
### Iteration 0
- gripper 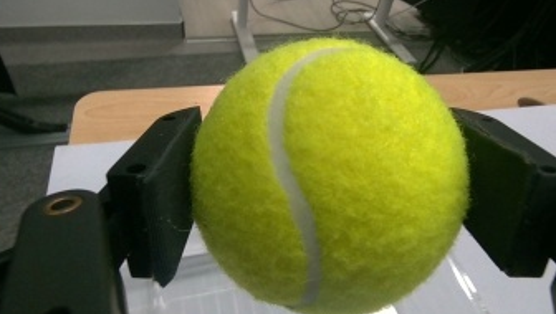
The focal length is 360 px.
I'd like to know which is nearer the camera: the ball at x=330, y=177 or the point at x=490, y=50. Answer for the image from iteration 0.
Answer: The ball at x=330, y=177.
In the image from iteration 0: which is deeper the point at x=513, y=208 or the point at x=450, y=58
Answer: The point at x=450, y=58.

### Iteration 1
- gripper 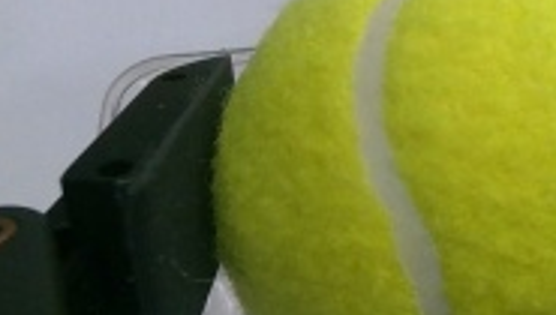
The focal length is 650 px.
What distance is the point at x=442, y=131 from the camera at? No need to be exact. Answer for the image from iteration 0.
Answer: 79 millimeters.

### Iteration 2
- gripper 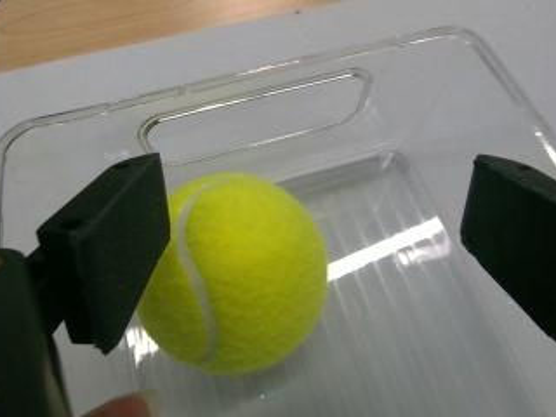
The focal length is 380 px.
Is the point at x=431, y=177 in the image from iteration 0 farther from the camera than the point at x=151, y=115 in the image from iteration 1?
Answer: Nope.
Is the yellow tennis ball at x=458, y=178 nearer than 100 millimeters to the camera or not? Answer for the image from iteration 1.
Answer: Yep.
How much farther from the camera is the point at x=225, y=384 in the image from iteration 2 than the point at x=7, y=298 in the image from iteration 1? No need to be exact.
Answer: 79 millimeters.
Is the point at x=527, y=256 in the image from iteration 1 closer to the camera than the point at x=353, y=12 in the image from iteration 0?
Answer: Yep.
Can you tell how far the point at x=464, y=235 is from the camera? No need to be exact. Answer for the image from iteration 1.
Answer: 69 millimeters.
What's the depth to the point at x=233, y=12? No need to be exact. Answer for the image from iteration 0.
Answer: 1969 millimeters.
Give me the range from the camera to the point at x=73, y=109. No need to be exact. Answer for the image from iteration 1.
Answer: 229 millimeters.
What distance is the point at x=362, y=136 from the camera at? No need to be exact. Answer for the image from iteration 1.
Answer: 74 millimeters.
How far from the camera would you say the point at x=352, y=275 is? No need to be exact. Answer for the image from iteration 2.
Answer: 168 millimeters.
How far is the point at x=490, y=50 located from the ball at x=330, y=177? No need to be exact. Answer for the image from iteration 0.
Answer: 1956 millimeters.
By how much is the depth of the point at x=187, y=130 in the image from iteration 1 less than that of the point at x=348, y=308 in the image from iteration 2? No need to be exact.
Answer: 69 millimeters.
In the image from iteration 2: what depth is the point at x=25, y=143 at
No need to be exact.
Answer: 114 millimeters.
